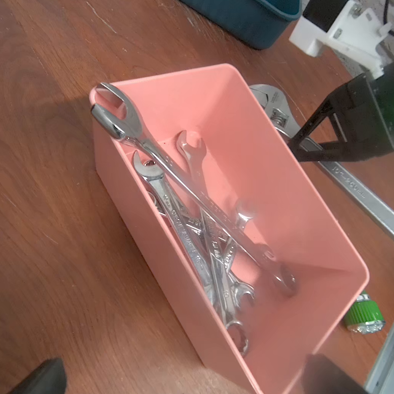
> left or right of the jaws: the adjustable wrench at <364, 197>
right
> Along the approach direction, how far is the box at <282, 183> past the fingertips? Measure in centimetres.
18.2
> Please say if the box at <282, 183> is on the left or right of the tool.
right
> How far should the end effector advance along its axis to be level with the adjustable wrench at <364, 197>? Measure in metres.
0.203
